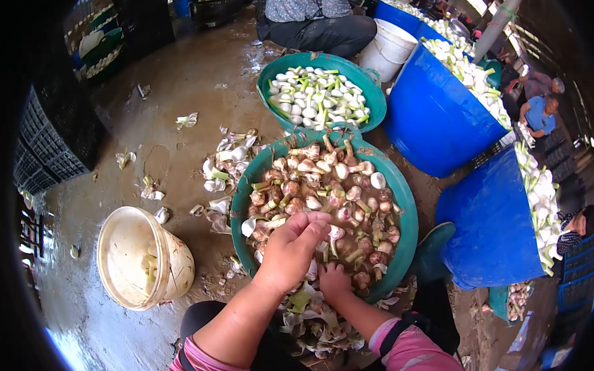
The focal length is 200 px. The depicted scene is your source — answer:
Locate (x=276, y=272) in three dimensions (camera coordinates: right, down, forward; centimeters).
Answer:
(-2.3, 8.9, 19.0)

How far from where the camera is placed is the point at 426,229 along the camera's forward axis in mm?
725

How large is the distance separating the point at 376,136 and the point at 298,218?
0.847 meters

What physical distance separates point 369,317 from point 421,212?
0.614 meters

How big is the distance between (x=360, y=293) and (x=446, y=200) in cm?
59.0

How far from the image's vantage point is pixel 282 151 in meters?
0.607

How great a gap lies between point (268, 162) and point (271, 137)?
0.269 meters

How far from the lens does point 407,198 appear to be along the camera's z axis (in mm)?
569

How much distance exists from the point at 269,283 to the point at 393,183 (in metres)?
0.566

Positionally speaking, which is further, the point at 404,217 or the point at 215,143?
the point at 215,143

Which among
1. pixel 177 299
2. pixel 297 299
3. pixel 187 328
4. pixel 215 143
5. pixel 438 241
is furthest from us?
pixel 215 143

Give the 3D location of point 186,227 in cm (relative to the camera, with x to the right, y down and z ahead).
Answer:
(-40.3, 14.9, 62.3)

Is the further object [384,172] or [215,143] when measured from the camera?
[215,143]

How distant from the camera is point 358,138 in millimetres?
632

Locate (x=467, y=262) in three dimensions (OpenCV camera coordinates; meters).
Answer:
(0.636, 0.295, 0.493)

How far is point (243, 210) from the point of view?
523 mm

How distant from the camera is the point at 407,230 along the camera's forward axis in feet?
1.772

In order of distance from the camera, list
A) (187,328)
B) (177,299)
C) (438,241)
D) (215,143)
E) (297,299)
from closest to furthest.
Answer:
(187,328), (297,299), (177,299), (438,241), (215,143)

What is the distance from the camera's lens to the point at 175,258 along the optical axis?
43.0cm

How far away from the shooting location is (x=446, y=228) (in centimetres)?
57.3

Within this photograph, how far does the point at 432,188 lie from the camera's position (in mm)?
790

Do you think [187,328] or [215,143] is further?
[215,143]

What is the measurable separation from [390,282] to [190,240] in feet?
2.155
